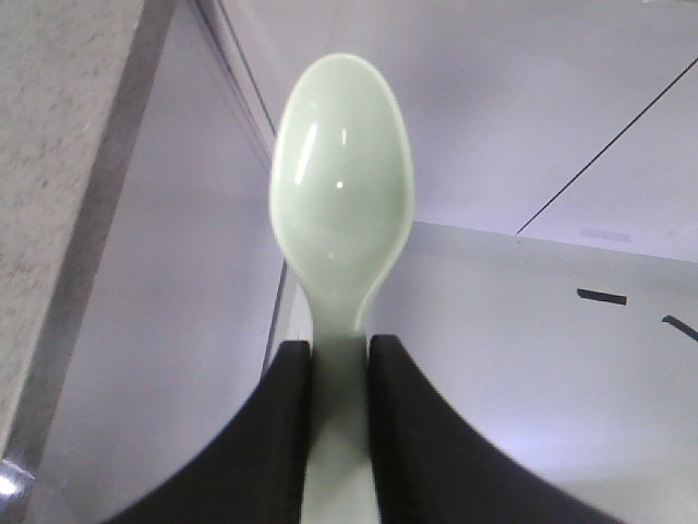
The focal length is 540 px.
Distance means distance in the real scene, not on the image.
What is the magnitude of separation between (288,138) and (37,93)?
0.893ft

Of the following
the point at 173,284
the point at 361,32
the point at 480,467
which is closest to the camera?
the point at 480,467

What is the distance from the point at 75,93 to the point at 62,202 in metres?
0.07

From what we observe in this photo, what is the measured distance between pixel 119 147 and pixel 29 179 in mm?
56

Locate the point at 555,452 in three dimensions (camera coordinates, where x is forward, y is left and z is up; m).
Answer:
(1.004, -0.401, -0.392)

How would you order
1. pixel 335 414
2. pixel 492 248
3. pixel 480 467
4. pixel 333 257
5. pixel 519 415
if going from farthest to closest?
pixel 492 248 > pixel 519 415 > pixel 333 257 > pixel 335 414 > pixel 480 467

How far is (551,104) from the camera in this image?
1.694ft

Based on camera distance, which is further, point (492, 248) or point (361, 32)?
point (492, 248)

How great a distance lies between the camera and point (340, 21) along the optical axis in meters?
0.43

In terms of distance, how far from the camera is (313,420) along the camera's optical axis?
0.12 m

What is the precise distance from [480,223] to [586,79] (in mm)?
461

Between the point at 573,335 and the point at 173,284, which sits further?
the point at 573,335

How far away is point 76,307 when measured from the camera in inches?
12.79

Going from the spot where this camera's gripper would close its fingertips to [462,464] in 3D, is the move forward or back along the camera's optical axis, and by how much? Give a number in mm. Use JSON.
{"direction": "back", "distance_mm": 49}

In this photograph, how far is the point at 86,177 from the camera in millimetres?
327

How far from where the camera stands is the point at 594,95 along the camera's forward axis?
492 mm

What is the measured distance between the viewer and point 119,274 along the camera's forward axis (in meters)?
0.38

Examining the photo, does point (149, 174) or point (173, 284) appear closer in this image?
point (149, 174)

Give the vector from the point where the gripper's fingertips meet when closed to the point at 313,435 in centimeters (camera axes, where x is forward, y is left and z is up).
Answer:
(-0.3, 0.5, -1.2)

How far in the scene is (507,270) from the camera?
43.04 inches

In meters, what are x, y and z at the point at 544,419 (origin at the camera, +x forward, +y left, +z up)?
(1.019, -0.387, -0.337)

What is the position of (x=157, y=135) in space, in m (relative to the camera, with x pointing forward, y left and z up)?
(0.401, 0.133, 0.076)

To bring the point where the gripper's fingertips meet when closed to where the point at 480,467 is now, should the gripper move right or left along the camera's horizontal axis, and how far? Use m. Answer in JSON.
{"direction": "right", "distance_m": 0.018}

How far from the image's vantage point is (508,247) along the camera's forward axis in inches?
43.58

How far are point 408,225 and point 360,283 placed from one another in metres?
0.02

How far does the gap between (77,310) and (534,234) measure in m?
0.79

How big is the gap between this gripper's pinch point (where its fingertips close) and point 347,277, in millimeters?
23
